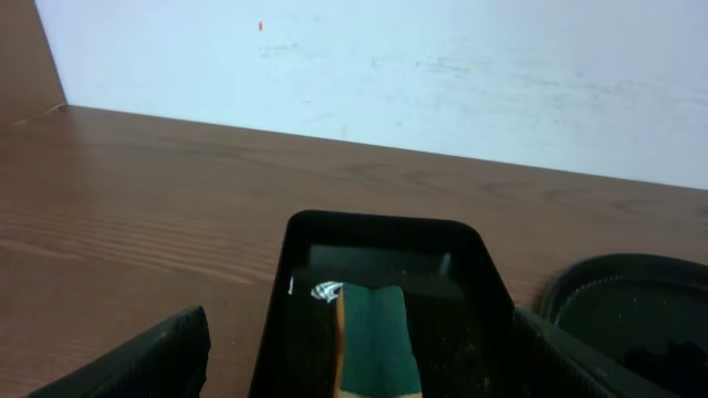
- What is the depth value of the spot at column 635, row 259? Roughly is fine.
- approx. 38 centimeters
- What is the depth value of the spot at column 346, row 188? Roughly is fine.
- approx. 47 centimeters
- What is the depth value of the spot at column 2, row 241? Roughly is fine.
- approx. 33 centimeters
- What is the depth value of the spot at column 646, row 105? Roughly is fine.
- approx. 53 centimeters
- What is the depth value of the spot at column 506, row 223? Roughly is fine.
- approx. 44 centimeters
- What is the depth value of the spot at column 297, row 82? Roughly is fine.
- approx. 54 centimeters
